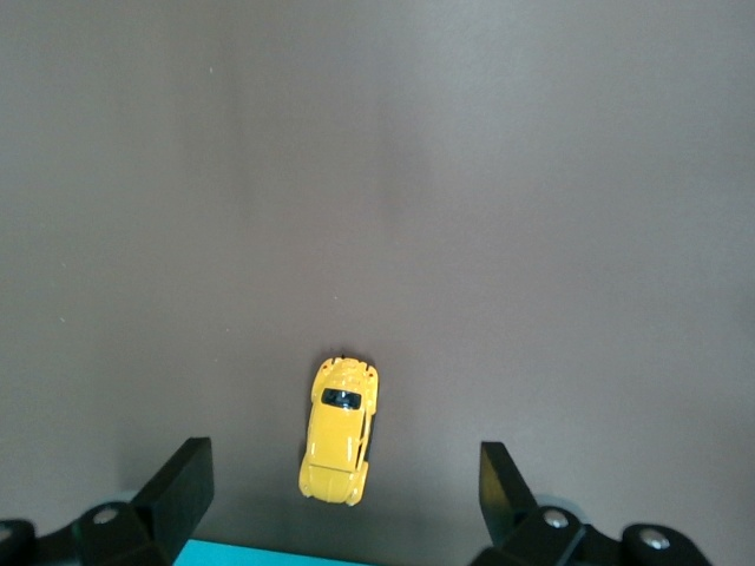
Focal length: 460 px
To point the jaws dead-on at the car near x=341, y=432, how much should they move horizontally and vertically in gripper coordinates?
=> 1.4 cm to the left, 5.4 cm down
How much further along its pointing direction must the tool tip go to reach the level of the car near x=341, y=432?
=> approximately 13.5 cm
